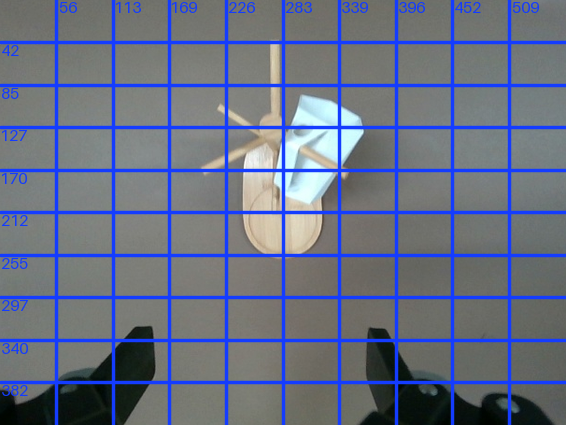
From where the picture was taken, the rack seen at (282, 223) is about 25 inches away.
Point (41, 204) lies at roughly 25 inches from the camera.
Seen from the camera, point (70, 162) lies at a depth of 25 inches.
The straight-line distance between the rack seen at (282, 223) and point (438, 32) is 16 inches.
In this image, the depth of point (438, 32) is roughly 24 inches.
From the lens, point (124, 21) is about 24 inches away.
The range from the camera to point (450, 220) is 25 inches.
